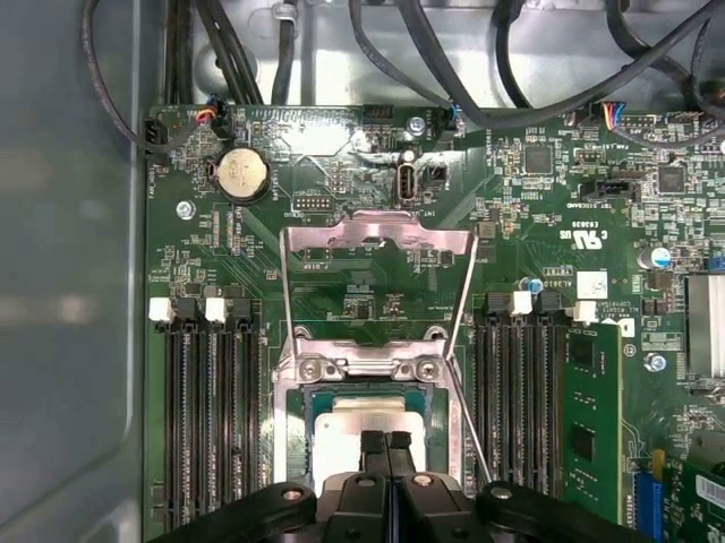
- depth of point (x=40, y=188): 12.0 cm
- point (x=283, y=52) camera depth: 20.1 cm
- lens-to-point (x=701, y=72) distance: 19.8 cm
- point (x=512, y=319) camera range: 18.1 cm
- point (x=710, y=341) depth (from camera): 17.6 cm
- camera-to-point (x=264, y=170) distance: 17.8 cm
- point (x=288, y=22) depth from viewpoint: 20.0 cm
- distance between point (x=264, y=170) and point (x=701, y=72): 19.7 cm
